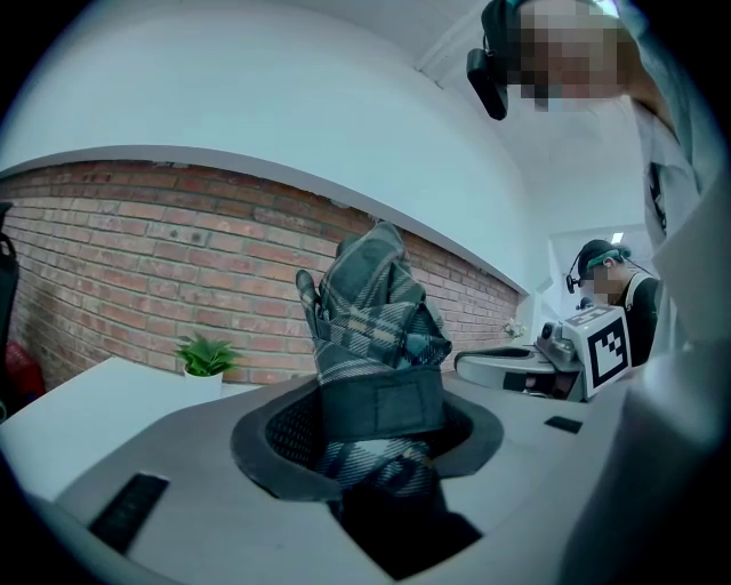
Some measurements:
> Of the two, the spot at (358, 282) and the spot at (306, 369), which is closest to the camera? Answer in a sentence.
Of the spot at (358, 282) and the spot at (306, 369), the shallower in depth is the spot at (358, 282).
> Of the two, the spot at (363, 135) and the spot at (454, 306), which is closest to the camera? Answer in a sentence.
Of the spot at (363, 135) and the spot at (454, 306), the shallower in depth is the spot at (363, 135).
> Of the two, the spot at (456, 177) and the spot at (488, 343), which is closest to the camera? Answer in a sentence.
Of the spot at (456, 177) and the spot at (488, 343), the shallower in depth is the spot at (456, 177).
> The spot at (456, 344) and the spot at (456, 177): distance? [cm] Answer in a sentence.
The distance of the spot at (456, 344) from the spot at (456, 177) is about 100.5 cm.
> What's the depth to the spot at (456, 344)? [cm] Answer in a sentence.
The z-distance from the camera to the spot at (456, 344) is 102.3 cm.
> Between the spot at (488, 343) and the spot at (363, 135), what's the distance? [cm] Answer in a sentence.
The spot at (488, 343) and the spot at (363, 135) sit about 166.3 cm from each other.
